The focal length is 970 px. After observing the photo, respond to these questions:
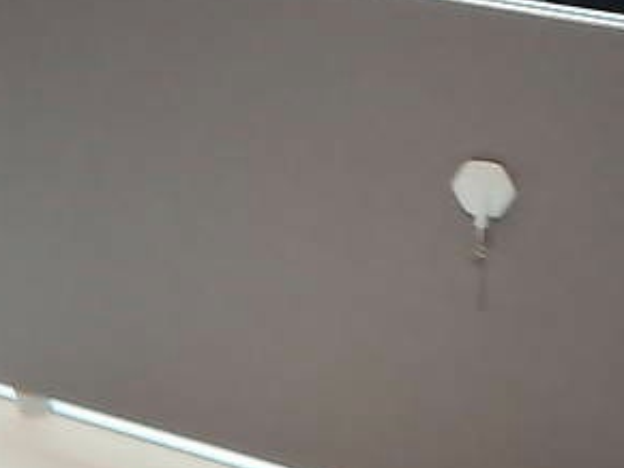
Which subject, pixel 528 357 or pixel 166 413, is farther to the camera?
pixel 166 413

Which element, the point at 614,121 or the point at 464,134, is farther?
the point at 464,134

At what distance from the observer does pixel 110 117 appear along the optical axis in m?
0.560

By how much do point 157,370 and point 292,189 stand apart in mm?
181

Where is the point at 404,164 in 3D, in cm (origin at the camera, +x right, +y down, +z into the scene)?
(4.6, -3.5, 49.2)

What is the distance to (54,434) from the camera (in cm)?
70.4

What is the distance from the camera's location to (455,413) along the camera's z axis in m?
0.554

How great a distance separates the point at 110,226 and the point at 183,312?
67 millimetres

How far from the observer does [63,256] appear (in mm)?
628

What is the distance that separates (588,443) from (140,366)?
11.46 inches

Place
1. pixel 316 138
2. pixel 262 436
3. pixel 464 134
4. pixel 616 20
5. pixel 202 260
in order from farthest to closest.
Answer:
pixel 262 436 → pixel 202 260 → pixel 316 138 → pixel 464 134 → pixel 616 20

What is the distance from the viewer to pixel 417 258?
1.689ft

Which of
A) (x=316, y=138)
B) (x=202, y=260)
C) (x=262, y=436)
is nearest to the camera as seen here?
(x=316, y=138)

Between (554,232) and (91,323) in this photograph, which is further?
(91,323)

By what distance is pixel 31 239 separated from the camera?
634 mm

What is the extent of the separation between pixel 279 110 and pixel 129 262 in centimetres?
15.7

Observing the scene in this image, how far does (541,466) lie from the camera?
54.5 cm

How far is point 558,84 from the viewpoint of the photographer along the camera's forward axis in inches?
17.19

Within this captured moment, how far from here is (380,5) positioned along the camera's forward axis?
0.458 meters

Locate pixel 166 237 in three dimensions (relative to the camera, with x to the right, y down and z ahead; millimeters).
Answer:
(-84, 2, 585)

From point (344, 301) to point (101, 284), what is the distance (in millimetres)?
166

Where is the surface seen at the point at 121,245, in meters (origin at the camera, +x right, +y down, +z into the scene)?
(-0.113, 0.007, 0.603)

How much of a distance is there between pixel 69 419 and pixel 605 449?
387 millimetres
